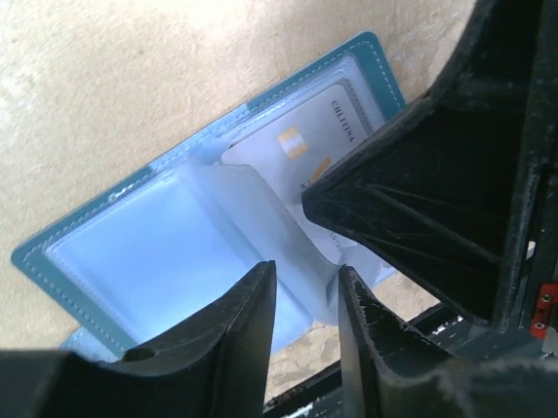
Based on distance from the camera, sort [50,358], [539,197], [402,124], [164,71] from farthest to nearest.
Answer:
[164,71]
[402,124]
[539,197]
[50,358]

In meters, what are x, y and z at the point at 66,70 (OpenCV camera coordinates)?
(-0.071, -0.047, 0.150)

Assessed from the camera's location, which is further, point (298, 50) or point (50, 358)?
point (298, 50)

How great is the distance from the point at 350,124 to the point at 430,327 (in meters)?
0.13

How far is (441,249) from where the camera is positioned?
119 millimetres

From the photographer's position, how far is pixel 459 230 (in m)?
0.11

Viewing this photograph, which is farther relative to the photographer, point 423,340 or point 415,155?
point 415,155

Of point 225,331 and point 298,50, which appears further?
point 298,50

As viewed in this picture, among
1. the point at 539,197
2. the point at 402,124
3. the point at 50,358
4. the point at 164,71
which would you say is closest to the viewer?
the point at 50,358

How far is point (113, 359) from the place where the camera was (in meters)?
0.18

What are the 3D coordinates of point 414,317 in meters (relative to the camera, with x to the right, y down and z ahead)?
(0.074, 0.059, 0.221)

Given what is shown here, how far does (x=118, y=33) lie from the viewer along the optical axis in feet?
0.49

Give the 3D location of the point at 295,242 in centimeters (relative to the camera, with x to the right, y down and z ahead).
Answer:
(0.7, 1.4, 17.8)

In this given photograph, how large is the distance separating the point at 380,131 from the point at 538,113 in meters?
0.05

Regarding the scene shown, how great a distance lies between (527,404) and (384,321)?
0.06 meters

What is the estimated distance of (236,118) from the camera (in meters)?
0.16

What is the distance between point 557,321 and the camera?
8.9 cm

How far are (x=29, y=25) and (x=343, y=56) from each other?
0.351 ft

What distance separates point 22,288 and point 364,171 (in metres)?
0.14

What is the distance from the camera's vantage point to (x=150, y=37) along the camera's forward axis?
0.496 feet

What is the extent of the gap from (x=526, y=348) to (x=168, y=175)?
232 millimetres

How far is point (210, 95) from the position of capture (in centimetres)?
16.2

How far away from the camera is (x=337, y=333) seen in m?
0.21
